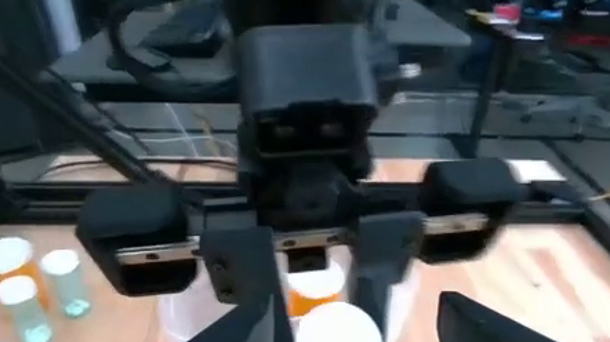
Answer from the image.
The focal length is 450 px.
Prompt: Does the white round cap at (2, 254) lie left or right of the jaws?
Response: left

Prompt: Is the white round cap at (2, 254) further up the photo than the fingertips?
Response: yes

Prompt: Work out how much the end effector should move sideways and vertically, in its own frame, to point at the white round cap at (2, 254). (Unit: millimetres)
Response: 281 millimetres to the left, then 93 millimetres down

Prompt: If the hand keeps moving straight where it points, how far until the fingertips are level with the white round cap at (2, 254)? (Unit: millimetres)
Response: 249 millimetres

